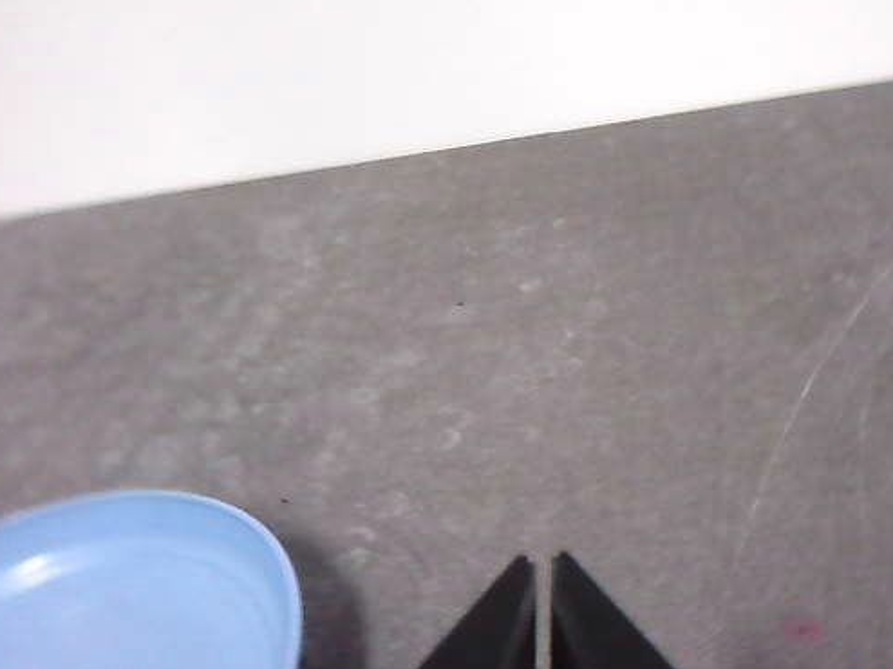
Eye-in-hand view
Along the approach axis only, how far from the fingertips to the blue plate at (123, 622)? Reply in plain English.
Roughly 5.3 in.
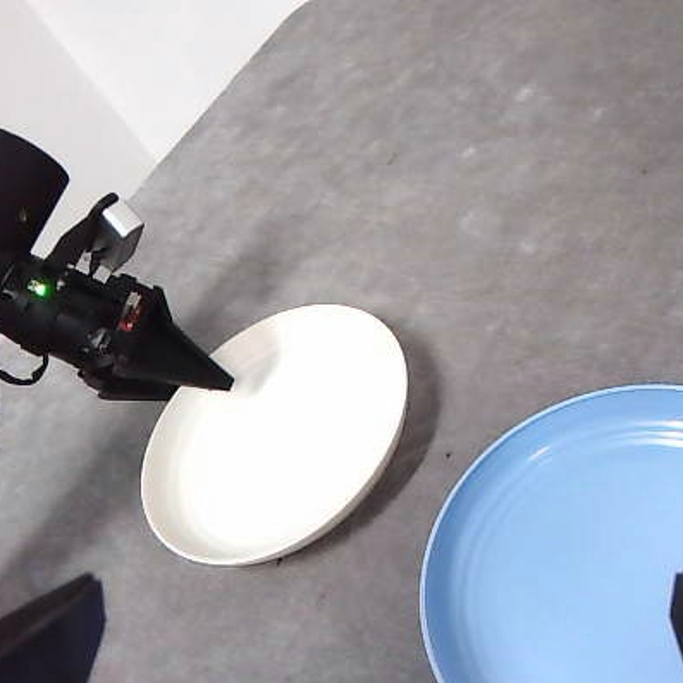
Along the approach axis only, how far from the fingertips to the blue plate at (627, 486)? Reply in plain English.
Roughly 9.7 in.
